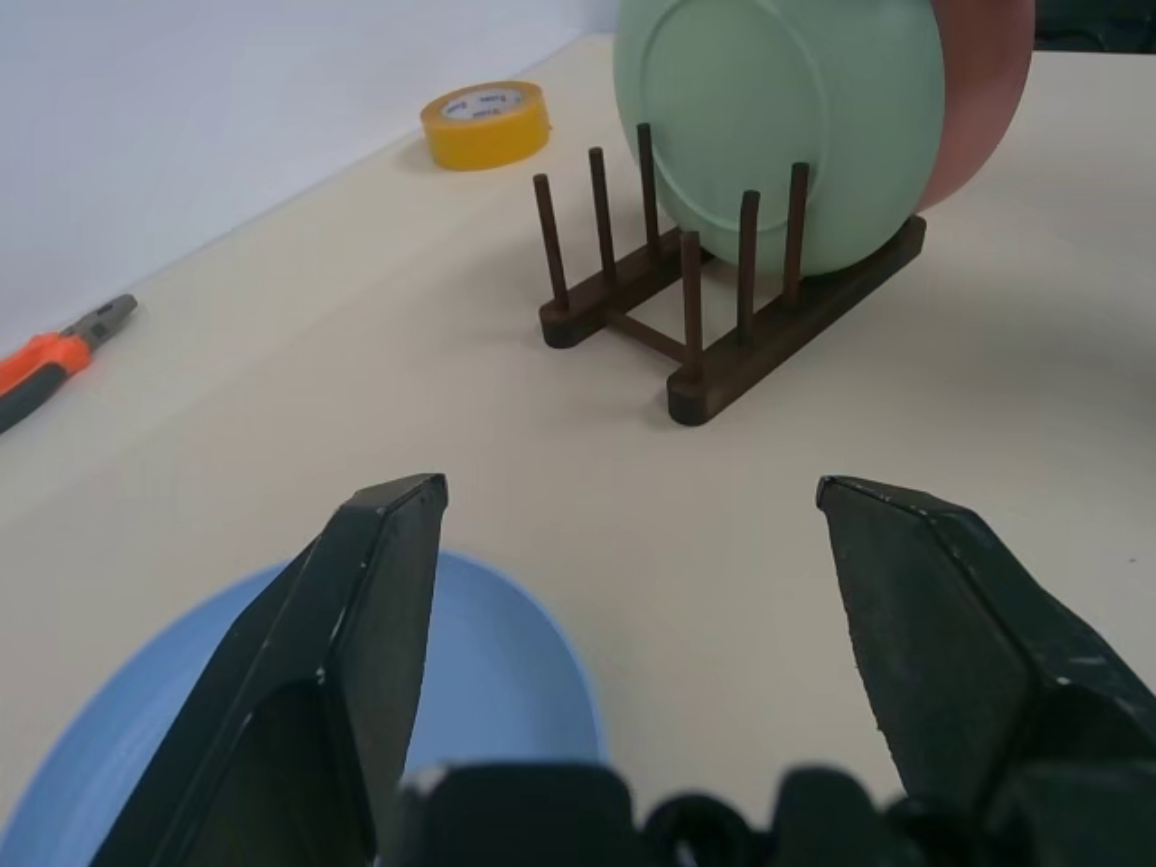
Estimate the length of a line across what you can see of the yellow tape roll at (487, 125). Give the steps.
Physical span ≈ 10.0 cm
Edges: (428, 140), (546, 111)
Span in the image = √((546 - 428)² + (140 - 111)²) = 122 px
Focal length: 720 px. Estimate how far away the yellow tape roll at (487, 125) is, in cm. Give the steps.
Depth = focal length · physical span / span in the image = 720 · 10.0 / 122 = 59.0 cm
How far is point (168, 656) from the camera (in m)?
0.259
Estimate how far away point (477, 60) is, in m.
0.699
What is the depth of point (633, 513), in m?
0.297
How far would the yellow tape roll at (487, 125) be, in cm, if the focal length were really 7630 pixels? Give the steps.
Depth = focal length · physical span / span in the image = 7630 · 10.0 / 122 = 625.4 cm
